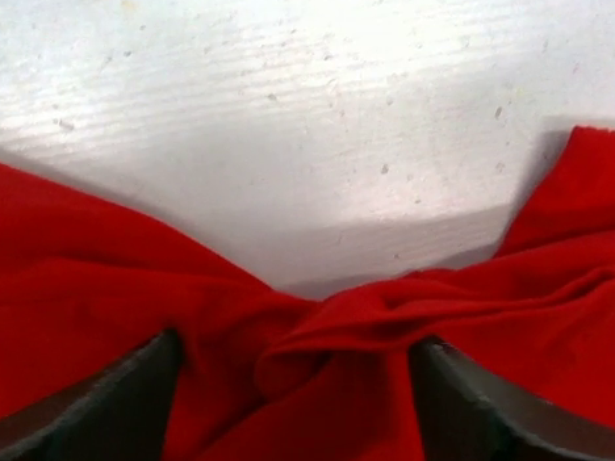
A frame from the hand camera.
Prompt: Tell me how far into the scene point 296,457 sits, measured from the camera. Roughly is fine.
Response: Approximately 147 mm.

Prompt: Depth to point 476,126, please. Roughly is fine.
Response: Approximately 175 mm.

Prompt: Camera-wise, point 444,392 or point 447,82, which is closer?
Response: Point 444,392.

